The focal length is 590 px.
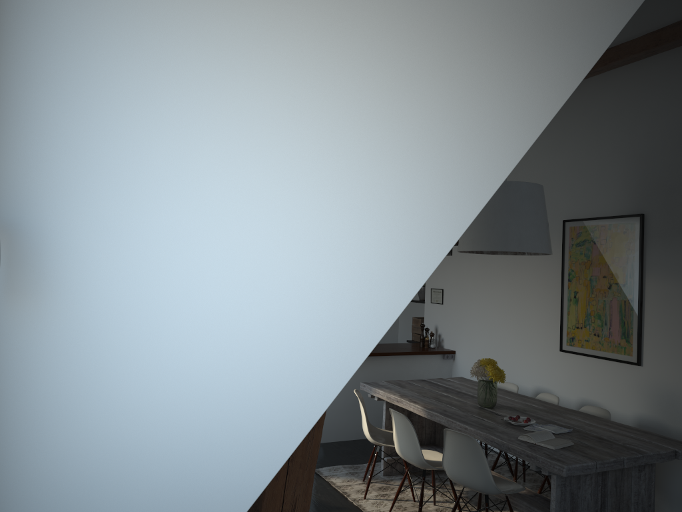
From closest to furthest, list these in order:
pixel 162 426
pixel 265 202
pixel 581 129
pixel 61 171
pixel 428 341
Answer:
pixel 61 171, pixel 162 426, pixel 265 202, pixel 581 129, pixel 428 341

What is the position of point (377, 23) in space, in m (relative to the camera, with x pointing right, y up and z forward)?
(0.08, 0.49, 1.25)

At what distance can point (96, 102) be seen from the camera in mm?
1014

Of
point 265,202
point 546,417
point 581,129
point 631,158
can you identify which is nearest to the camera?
point 265,202

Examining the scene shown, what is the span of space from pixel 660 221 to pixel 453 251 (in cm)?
261

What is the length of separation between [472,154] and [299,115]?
16.8 inches

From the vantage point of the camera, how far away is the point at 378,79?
1.25 m

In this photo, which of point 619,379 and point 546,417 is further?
point 619,379

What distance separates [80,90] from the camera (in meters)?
1.00

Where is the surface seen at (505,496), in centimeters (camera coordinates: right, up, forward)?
(107, -156, 384)

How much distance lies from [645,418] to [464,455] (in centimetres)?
178

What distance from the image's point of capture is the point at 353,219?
1.22 m

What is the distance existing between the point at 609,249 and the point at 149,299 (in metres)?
4.59

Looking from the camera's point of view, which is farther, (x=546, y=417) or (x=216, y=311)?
(x=546, y=417)

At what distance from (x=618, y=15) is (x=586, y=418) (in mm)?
3383

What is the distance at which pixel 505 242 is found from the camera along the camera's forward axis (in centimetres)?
416

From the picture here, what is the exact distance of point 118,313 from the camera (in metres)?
1.03

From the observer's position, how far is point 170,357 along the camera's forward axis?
1064 millimetres

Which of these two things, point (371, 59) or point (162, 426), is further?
point (371, 59)

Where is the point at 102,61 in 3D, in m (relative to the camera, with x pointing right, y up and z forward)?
(-0.41, 0.33, 1.02)

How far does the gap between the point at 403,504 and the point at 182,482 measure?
384 centimetres

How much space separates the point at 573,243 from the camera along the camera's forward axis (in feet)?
17.1

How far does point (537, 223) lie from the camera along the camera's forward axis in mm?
4220
